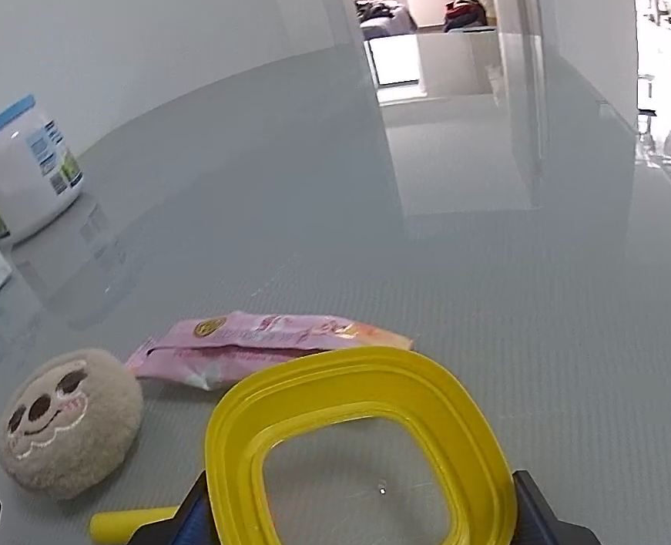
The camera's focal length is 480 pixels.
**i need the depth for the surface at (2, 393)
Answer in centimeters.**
Maybe 26.0 cm.

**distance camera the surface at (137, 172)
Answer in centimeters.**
Close to 54.2 cm.

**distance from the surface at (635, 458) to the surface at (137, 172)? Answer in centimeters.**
About 57.1 cm, straight-line.

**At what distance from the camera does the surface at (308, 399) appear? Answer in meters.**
Roughly 0.124 m from the viewpoint.

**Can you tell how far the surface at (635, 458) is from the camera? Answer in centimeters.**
12.4 cm, roughly.

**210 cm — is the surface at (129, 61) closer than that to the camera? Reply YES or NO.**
YES

